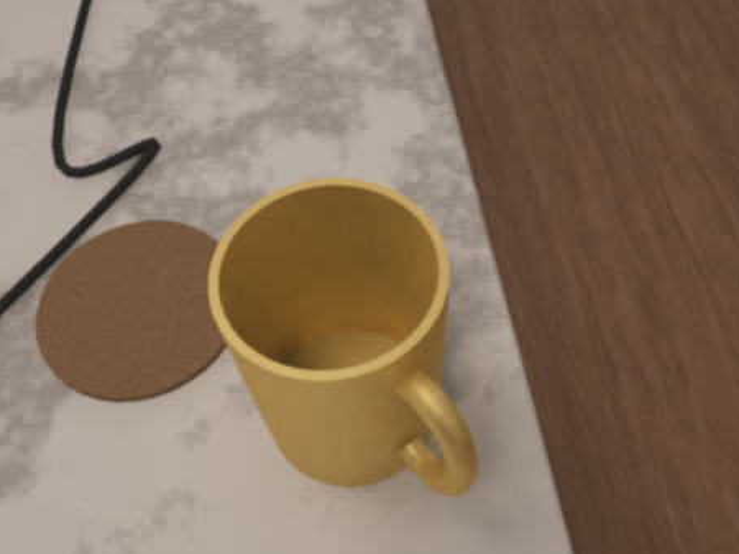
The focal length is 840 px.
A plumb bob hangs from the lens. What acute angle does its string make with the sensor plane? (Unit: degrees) 57 degrees
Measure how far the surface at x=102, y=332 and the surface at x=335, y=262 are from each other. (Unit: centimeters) 11.7cm
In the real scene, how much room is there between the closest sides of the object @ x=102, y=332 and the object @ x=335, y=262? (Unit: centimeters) 2.7cm
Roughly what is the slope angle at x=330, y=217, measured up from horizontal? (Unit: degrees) 89 degrees
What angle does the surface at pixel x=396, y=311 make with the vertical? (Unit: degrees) 2 degrees
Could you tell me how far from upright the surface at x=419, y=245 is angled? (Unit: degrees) 1 degree
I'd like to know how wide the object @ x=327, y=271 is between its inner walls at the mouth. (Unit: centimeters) 6.7cm
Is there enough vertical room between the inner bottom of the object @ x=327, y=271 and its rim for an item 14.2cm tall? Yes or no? no
